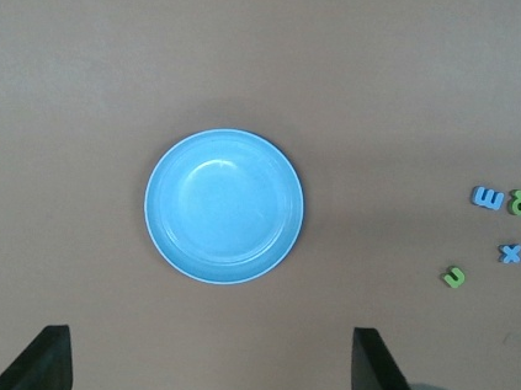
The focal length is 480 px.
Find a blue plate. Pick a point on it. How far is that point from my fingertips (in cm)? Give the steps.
Where the fingertips would meet: pixel (211, 355), depth ≈ 16.4 cm
Blue plate: pixel (226, 195), depth ≈ 61.9 cm
Forward = object depth - fingertip depth = 61.9 - 16.4 = 45.5 cm
Right of the fingertips ≈ -1.0 cm
Down from the fingertips ≈ -3.6 cm
Straight-line distance = √(forward² + right² + down²) = √(45.5² + (-1.0)² + (-3.6)²) = 45.7 cm
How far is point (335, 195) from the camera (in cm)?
62.5
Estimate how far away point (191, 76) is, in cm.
60.2
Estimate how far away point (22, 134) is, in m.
0.608
